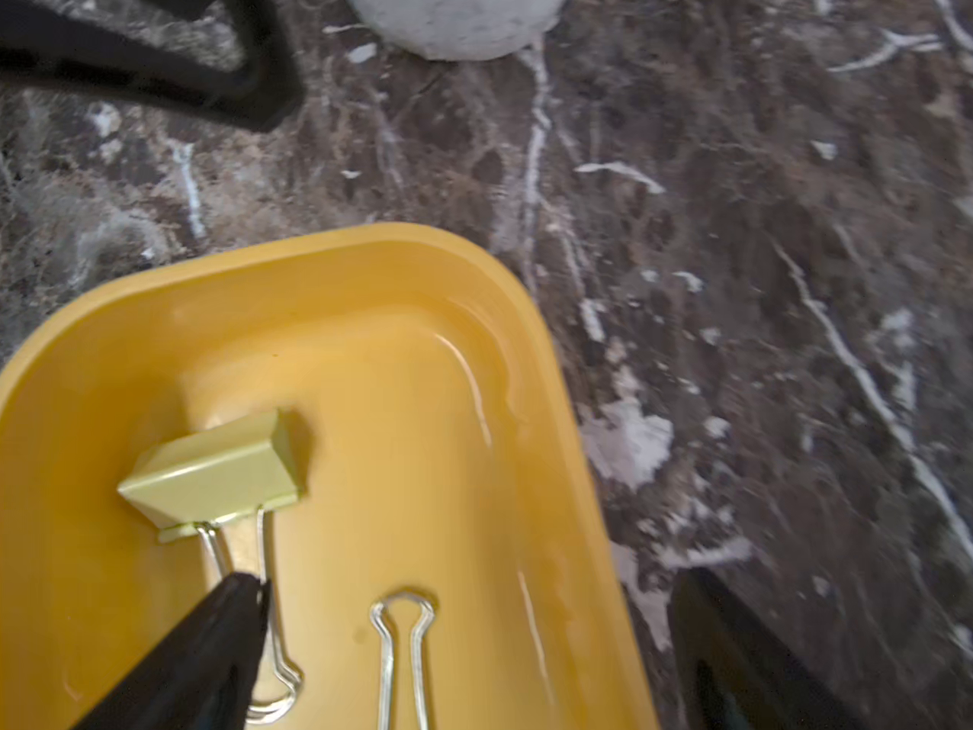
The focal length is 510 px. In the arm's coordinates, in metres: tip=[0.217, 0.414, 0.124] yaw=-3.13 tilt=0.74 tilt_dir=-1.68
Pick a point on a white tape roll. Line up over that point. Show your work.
White tape roll: at (454, 14)
Going straight down, the gripper lands at: (434, 529)
Error right in the image ~ 0.004 m
Error up in the image ~ 0.214 m
Image right, in the arm's axes = (cos(yaw), sin(yaw)) = (cos(-3.13), sin(-3.13)) = (-1.000, -0.012)
Image up, in the arm's axes = (-sin(yaw), cos(yaw)) = (0.012, -1.000)
Move = error right * image right + error up * image up = 0.004 * (-1.000, -0.012) + 0.214 * (0.012, -1.000) = (-0.001, -0.214) m
Target = tip + move = (0.217, 0.414) + (-0.001, -0.214) = (0.216, 0.200) m
Length of the move = sqrt((-0.001)**2 + (-0.214)**2) = 0.214 m
Lined up already (within 0.02 m)? 0.214 >= 0.02, so no
